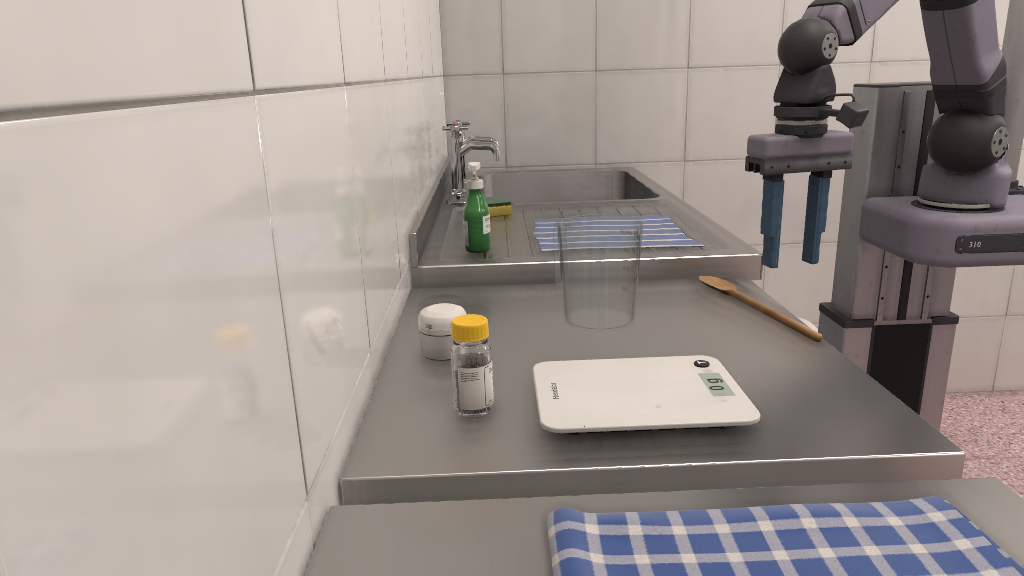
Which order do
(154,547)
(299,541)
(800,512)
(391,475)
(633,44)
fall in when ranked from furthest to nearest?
(633,44) > (391,475) > (800,512) > (299,541) > (154,547)

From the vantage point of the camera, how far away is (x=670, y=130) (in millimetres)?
2405

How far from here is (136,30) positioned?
31.3cm

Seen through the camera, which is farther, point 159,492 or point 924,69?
point 924,69

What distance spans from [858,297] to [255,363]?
1.183m

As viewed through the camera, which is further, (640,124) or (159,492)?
(640,124)

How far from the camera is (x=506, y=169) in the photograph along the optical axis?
243.0 cm

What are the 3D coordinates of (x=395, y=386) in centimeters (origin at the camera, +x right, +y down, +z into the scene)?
(-13.7, 11.6, 84.3)

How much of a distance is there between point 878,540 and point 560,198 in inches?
75.33

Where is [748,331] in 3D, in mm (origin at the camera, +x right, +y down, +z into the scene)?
(324, 60, 981)

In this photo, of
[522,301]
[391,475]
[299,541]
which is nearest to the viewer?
[299,541]

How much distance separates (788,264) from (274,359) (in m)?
2.367

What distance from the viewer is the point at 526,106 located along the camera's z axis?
7.774 feet

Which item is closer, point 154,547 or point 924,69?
point 154,547

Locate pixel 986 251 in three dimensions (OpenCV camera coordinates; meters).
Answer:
(0.716, -0.055, 1.082)

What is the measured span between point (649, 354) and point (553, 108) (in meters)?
1.612

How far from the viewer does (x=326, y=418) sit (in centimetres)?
62.4

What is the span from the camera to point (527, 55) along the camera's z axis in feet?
7.622

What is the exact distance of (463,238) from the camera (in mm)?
1480

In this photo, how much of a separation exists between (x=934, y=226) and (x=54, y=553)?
3.859 feet

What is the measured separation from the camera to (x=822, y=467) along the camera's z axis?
66.4 centimetres

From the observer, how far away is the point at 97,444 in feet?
0.891

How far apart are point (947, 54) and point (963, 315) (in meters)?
1.919
